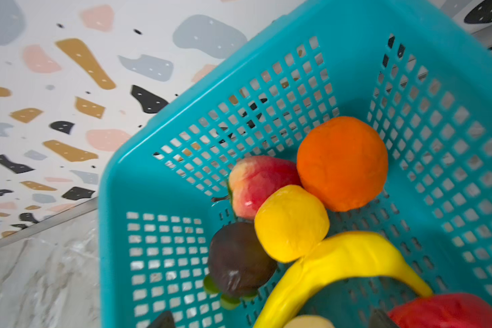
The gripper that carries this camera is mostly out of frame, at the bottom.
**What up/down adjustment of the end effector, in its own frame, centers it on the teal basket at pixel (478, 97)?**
7.7 cm up

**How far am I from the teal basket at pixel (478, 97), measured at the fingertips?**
13.5 cm

